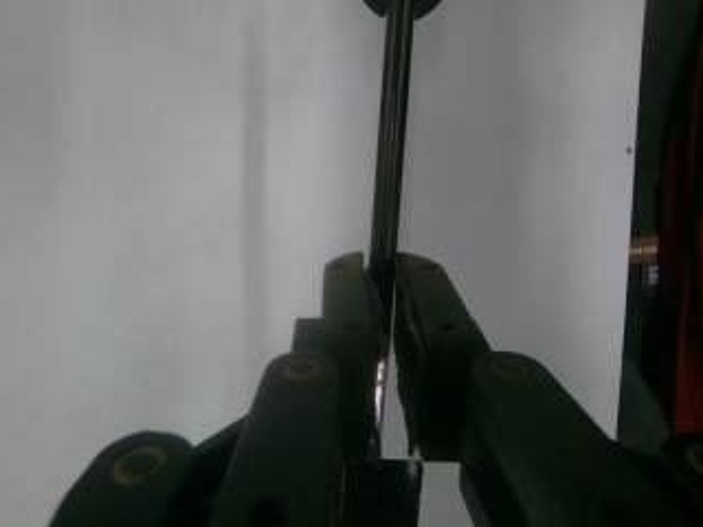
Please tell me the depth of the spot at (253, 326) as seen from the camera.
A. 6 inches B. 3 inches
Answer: A.
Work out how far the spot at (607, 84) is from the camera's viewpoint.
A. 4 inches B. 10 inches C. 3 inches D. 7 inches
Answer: D.
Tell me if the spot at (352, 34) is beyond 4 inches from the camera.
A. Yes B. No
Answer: A.
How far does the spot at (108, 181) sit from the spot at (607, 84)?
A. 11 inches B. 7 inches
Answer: B.
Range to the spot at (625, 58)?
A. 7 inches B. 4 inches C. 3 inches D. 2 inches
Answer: A.
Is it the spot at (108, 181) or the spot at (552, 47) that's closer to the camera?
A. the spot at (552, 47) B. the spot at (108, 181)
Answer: B.
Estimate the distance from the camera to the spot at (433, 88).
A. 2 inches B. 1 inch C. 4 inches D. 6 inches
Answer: D.
